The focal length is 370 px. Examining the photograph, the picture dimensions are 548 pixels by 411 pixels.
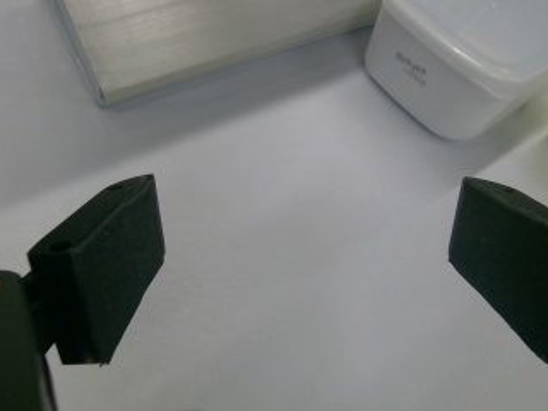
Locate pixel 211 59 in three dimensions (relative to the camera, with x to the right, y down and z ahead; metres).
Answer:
(-0.043, -0.101, 0.257)

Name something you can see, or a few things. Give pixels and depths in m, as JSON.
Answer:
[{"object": "white container", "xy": [475, 59], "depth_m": 0.205}]

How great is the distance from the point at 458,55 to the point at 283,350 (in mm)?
187

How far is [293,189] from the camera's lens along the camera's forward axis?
0.230 metres

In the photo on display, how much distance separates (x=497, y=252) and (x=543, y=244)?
1.2 centimetres

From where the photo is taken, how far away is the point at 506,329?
7.88 inches

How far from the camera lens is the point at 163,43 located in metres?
0.259

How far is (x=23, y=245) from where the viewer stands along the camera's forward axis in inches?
7.73

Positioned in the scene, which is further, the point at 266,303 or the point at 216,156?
the point at 216,156

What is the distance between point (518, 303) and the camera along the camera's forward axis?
0.265 ft

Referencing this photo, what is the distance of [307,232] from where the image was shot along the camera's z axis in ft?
0.710

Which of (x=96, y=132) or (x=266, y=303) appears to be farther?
(x=96, y=132)

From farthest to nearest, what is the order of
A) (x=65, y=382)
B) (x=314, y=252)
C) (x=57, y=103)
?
(x=57, y=103), (x=314, y=252), (x=65, y=382)

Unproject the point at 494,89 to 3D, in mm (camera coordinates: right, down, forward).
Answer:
(124, -65, 205)

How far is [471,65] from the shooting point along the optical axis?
204mm

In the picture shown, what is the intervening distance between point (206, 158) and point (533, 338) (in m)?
0.194

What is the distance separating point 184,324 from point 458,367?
0.141m

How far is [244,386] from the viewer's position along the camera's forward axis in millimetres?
174
